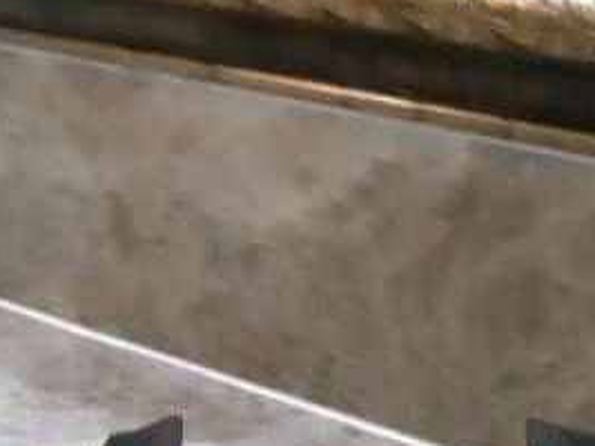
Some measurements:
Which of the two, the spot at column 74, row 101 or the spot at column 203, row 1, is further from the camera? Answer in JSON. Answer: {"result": "spot at column 74, row 101"}
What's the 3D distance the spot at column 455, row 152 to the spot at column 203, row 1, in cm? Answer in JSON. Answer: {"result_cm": 13.1}
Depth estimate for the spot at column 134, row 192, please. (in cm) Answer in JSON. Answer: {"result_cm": 39.8}
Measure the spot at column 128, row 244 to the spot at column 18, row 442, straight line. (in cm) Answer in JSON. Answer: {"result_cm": 9.6}
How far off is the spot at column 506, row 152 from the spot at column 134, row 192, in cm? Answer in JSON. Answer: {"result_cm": 19.8}
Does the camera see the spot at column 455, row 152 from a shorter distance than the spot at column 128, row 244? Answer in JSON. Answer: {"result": true}
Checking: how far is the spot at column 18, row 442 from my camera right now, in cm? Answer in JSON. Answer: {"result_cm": 35.6}
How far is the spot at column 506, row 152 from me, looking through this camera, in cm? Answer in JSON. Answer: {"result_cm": 31.4}
